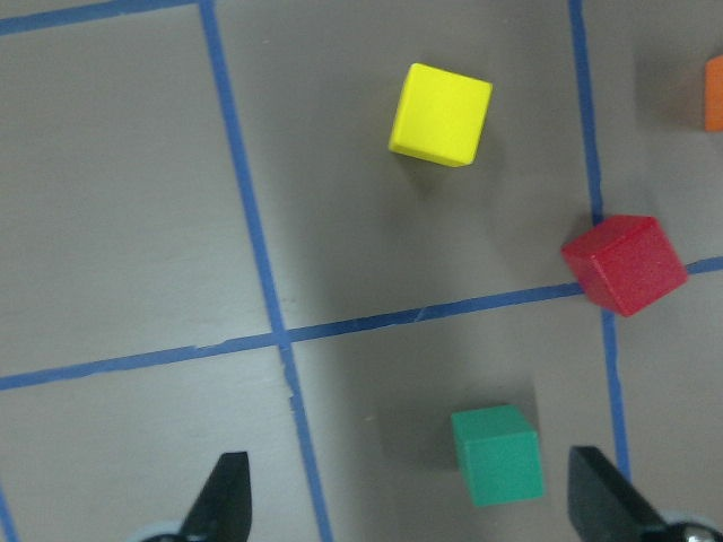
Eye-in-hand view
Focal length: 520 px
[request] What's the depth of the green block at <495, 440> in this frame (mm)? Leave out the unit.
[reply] 347
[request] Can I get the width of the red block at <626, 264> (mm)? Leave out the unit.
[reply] 64
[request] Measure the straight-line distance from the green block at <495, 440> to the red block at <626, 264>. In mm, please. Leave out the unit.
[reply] 142
